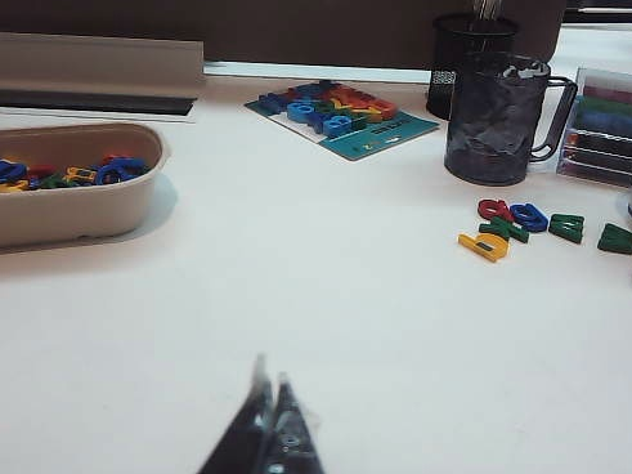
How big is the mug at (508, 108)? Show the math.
Actual span ~ 11.5 cm
Endpoints: (483, 184), (526, 57)
Span in pixels = sqrt((526 - 483)**2 + (184 - 57)**2) = 134 px
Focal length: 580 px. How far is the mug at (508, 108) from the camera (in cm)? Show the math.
Depth = focal length * actual span / span in pixels = 580 * 11.5 / 134 = 49.8 cm
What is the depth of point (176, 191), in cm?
47.7
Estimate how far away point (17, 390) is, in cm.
29.1
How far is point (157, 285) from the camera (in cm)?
36.9
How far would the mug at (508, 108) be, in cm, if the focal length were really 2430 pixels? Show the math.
Depth = focal length * actual span / span in pixels = 2430 * 11.5 / 134 = 208.5 cm
